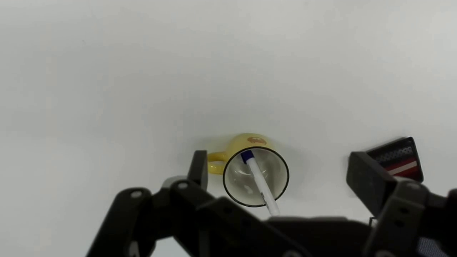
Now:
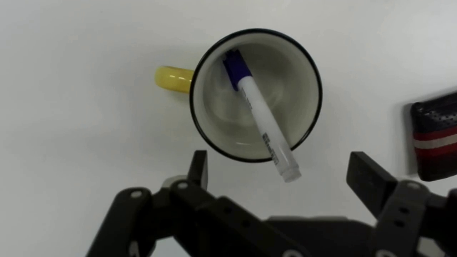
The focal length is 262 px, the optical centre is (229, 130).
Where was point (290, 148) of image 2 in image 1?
[275, 199]
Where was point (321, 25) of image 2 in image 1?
[292, 118]
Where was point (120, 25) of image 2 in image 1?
[178, 130]
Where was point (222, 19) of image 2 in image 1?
[235, 121]
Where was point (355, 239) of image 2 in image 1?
on the gripper
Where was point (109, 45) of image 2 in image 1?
[172, 140]
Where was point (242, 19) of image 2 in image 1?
[245, 120]
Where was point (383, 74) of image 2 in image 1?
[333, 140]
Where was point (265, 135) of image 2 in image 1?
[261, 193]
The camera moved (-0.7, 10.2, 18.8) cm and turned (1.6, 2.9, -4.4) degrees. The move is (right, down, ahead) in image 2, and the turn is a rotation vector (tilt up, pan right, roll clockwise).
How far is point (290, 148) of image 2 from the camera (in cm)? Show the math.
Same point in image 1: (275, 199)
Lens distortion: small
Without the rotation = (275, 199) rotated by (-1.6, -2.9, 4.4) degrees = (256, 209)
Parallax in y = 209 - 148 = 61 px
Pixels from centre = 209 - 130 = 79 px
Depth = (focal length * move down - pixels from centre * move ahead) / parallax = (262 * 10.2 - 79 * 18.8) / 61 = (2672.4 - 1485.2) / 61 = 1187.2 / 61 = 19.5 cm
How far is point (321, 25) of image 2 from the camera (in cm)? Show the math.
Same point in image 1: (292, 118)
Lens distortion: small
Without the rotation = (292, 118) rotated by (-1.6, -2.9, 4.4) degrees = (279, 130)
Parallax in y = 130 - 25 = 105 px
Pixels from centre = 130 - 130 = 0 px
Depth = (focal length * move down - pixels from centre * move ahead) / parallax = (262 * 10.2 - 0 * 18.8) / 105 = (2672.4 - 0) / 105 = 2672.4 / 105 = 25.5 cm
